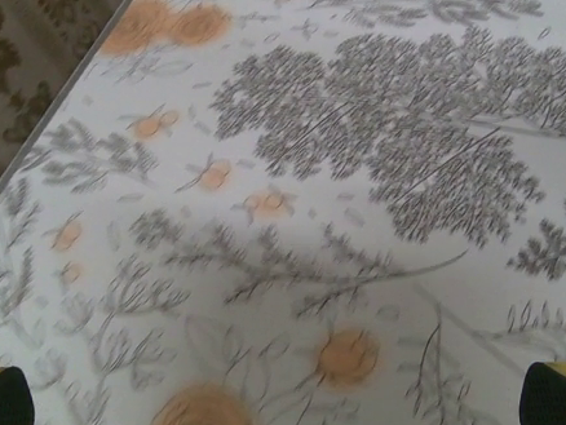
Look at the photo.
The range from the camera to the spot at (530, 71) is 20.9 centimetres.
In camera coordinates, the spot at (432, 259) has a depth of 18.0 centimetres.
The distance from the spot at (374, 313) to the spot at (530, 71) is 12.1 centimetres.
